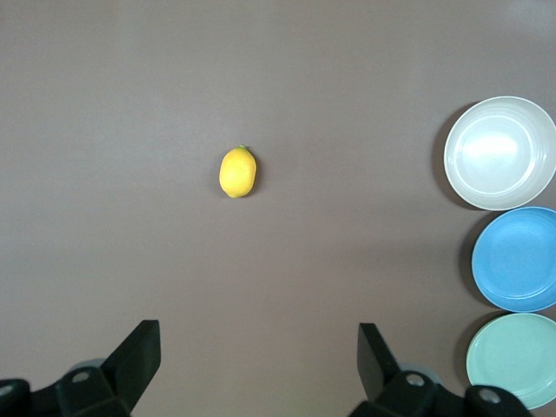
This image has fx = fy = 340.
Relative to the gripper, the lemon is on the left.
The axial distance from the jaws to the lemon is 41.9 cm.
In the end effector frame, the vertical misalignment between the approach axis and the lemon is 10.0 cm up.
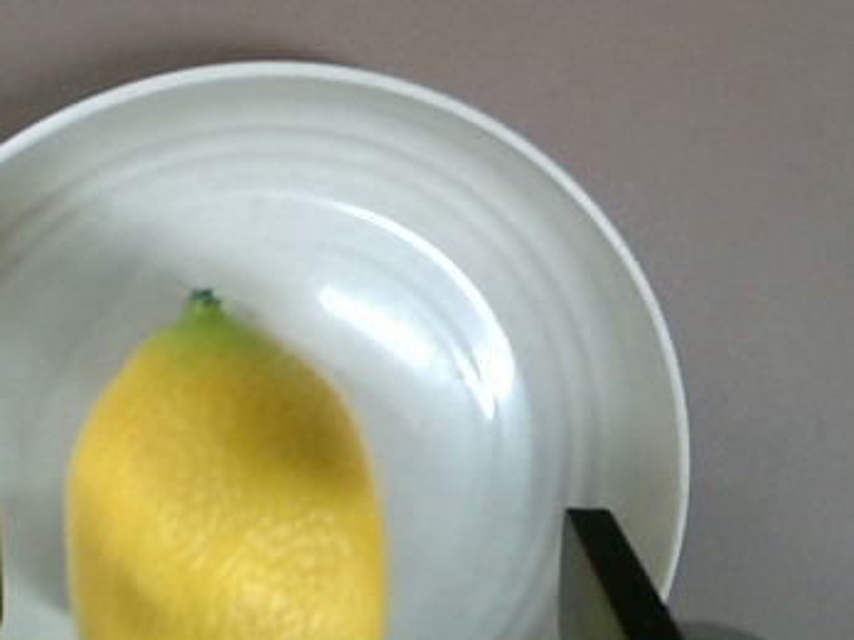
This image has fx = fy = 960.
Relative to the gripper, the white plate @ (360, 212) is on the right.
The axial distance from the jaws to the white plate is 6.1 cm.
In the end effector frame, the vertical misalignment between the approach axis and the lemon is 0.7 cm up.
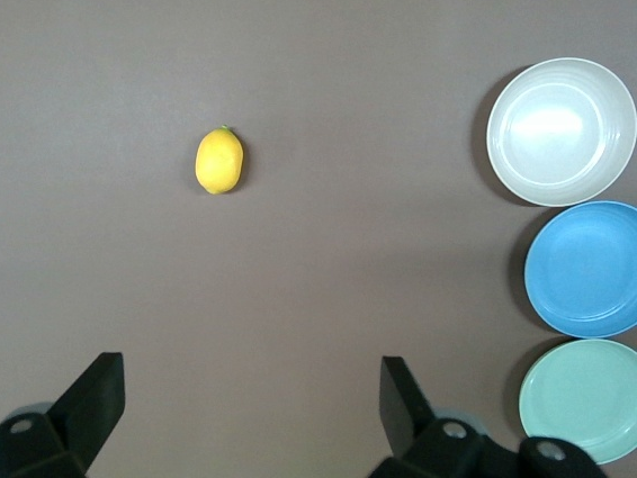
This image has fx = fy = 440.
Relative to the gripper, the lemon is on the left.
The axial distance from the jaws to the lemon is 41.8 cm.
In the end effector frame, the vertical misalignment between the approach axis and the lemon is 10.2 cm up.
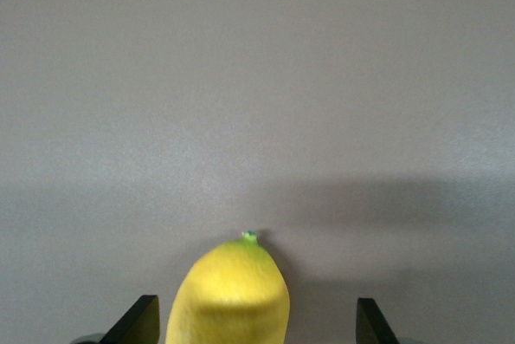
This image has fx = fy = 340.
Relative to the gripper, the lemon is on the left.
